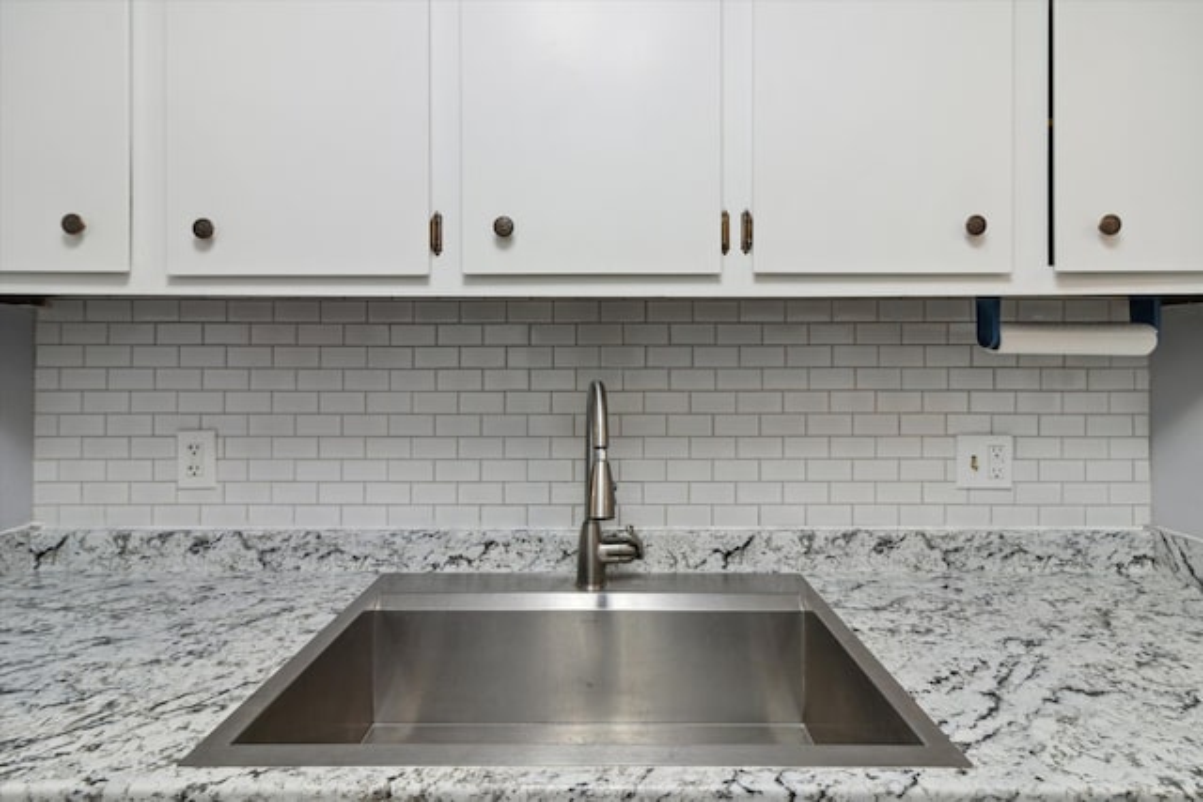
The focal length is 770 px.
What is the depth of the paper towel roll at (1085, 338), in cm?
133.7
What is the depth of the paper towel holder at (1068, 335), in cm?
137.4
